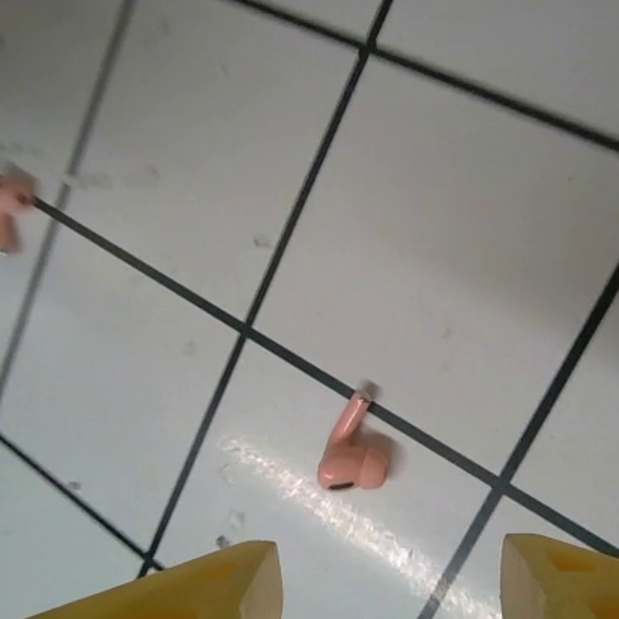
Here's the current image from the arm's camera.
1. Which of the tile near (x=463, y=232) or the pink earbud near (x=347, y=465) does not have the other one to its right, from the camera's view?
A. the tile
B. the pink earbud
A
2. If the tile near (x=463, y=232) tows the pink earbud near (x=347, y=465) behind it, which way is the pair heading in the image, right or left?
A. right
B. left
A
